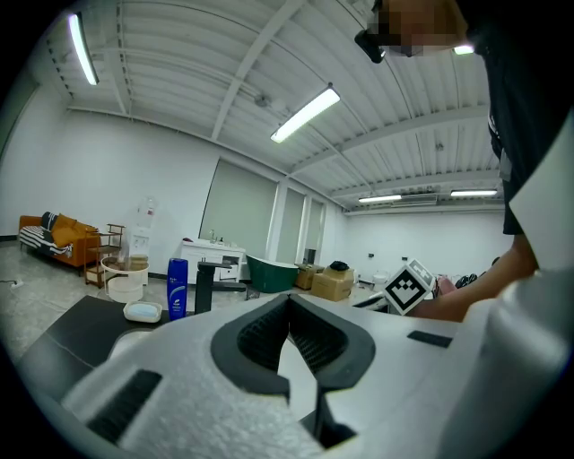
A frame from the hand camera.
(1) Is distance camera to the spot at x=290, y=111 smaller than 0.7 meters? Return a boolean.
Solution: False
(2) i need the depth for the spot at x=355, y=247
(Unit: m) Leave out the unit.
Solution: 4.76
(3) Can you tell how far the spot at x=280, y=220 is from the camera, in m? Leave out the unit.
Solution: 3.47
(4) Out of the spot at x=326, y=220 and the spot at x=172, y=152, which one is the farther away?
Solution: spot at x=326, y=220
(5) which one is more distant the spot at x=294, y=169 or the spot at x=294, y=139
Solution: spot at x=294, y=169
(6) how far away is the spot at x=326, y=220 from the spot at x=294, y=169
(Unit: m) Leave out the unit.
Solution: 2.15
